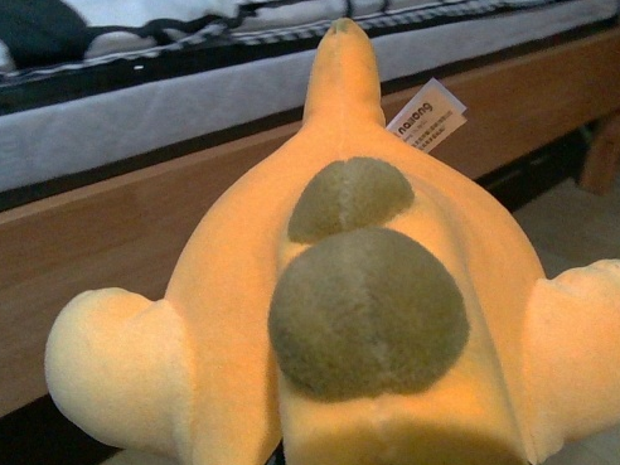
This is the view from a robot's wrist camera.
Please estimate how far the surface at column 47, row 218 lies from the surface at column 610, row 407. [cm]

Best guess: 41 cm.

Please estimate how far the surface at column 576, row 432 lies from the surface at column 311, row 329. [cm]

Best guess: 9 cm.

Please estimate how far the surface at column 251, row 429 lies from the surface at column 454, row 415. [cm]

Best guess: 6 cm.

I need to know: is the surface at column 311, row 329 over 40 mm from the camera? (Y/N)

Y

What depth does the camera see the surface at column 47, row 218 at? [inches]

16 in, roughly.

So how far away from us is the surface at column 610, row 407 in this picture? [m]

It's roughly 0.12 m from the lens.

